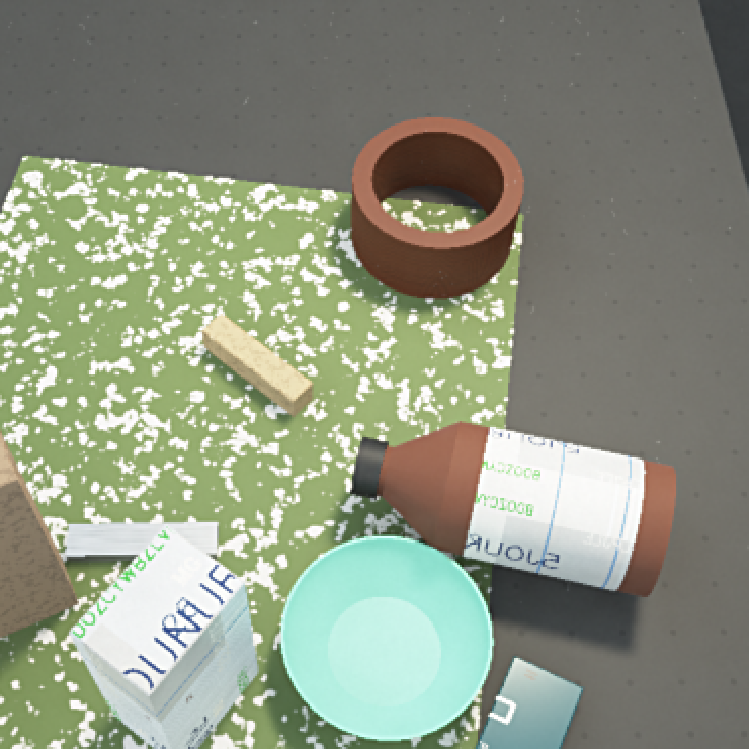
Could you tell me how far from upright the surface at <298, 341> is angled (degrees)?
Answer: 90 degrees
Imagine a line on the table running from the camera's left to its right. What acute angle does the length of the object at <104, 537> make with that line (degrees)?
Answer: 2 degrees
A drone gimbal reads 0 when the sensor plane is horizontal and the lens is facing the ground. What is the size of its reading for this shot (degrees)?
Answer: 32 degrees
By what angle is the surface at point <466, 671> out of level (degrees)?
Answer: 48 degrees
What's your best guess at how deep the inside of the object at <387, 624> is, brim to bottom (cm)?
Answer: 2.4 cm
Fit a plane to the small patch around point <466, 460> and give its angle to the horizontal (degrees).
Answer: 2 degrees
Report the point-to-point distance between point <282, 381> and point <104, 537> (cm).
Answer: 12.6 cm
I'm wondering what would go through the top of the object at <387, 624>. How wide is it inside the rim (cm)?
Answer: 9.7 cm
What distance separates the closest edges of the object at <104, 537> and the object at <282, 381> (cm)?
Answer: 7.7 cm
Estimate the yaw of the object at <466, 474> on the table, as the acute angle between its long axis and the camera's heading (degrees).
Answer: 81 degrees
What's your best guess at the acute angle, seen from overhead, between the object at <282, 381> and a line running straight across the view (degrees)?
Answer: 40 degrees
